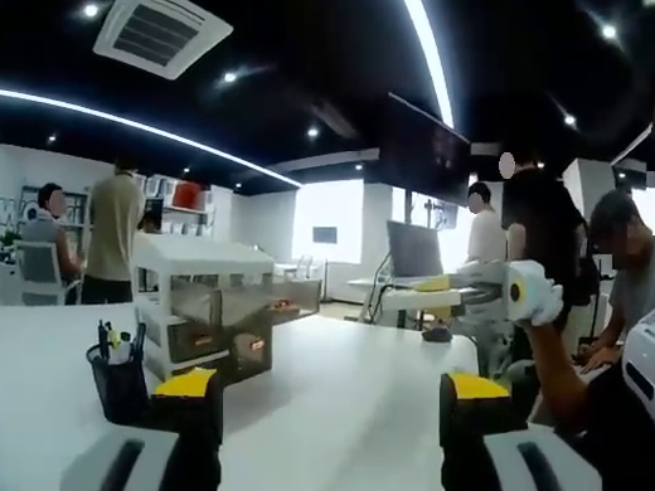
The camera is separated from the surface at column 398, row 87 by 2590 mm.
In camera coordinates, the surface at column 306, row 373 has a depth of 486 mm.
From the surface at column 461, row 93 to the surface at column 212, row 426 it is 3275 mm.
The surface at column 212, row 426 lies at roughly 69 mm from the camera.
